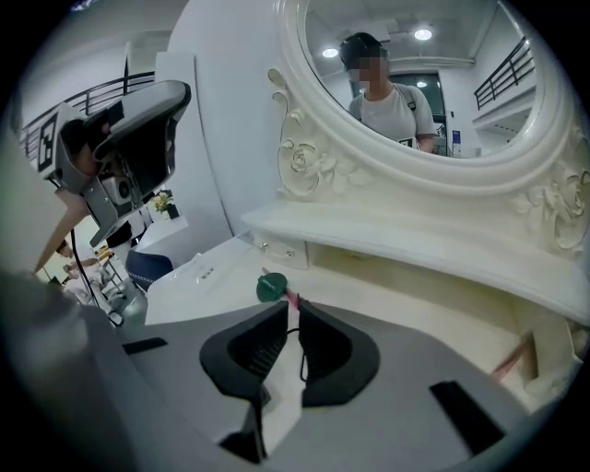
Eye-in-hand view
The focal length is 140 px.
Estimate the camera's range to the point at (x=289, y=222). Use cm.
From the viewpoint of this photo, the point at (x=289, y=222) is 23.9 cm away.
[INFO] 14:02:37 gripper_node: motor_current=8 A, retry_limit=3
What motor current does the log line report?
8 A
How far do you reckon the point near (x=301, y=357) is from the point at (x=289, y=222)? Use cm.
The distance separating the point near (x=301, y=357) and the point at (x=289, y=222) is roughly 19.6 cm.
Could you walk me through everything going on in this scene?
A gripper with dark jaws reaches toward a white vanity table, where a small dark green object with a pinkish handle lies on the top. An ornate white mirror above it reflects a person in a dark cap and a light T-shirt, and another gripper-like device with a camera is on the left. In the background there are people, a blue chair, some flowers and a dark railing.
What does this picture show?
It shows a gripper's view of a white vanity table with a carved mirror that reflects a person in a cap.
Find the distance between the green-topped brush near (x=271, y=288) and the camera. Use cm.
The green-topped brush near (x=271, y=288) has a depth from the camera of 20.5 cm.
